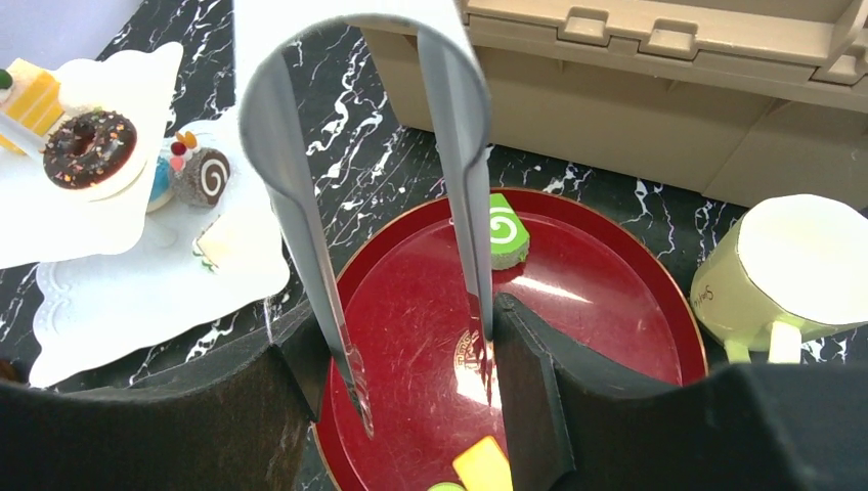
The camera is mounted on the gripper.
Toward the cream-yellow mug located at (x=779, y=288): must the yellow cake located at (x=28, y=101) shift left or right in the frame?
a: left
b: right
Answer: b
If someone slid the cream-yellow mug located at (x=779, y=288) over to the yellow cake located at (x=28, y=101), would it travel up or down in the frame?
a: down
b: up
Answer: b
